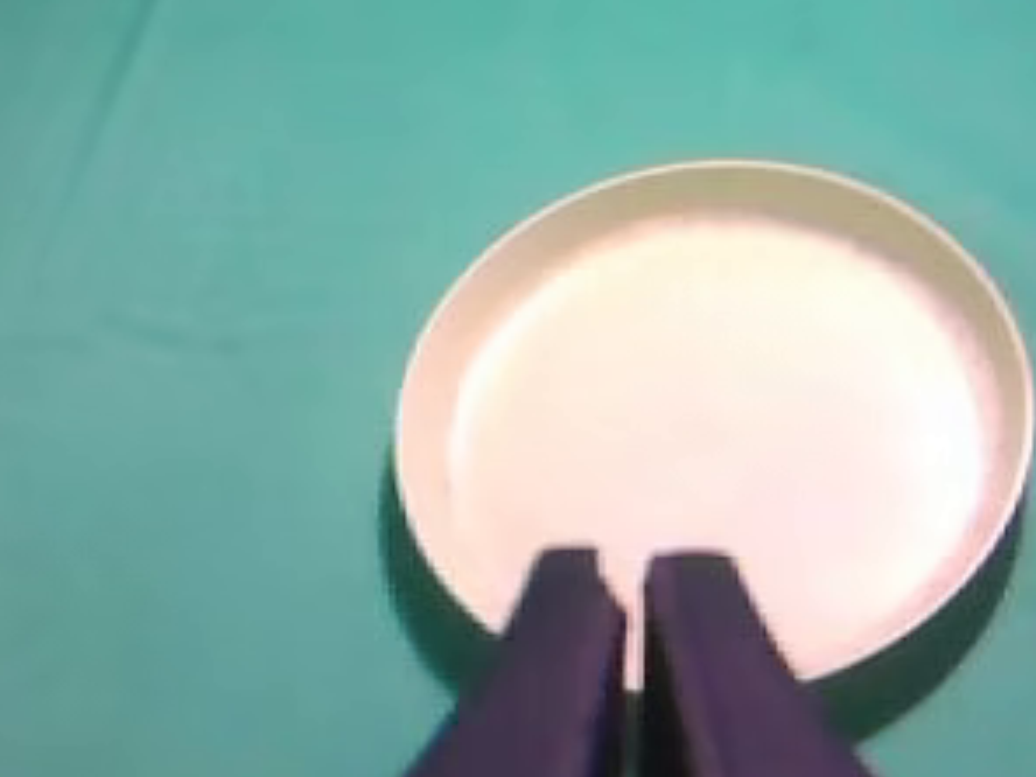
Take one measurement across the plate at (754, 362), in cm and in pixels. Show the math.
Physical size ≈ 18.3 cm
Edges: (395, 433), (1035, 409)
Apparent size = √((1035 − 395)² + (433 − 409)²) = 640 px
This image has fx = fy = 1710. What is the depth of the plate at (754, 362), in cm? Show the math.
Depth = focal length × physical size ÷ apparent size = 1710 × 18.3 ÷ 640 = 48.9 cm
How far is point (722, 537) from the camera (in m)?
0.484
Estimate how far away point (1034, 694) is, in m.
0.447
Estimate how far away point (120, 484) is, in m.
0.532
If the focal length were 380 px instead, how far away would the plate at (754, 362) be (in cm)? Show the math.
Depth = focal length × physical size ÷ apparent size = 380 × 18.3 ÷ 640 = 10.9 cm
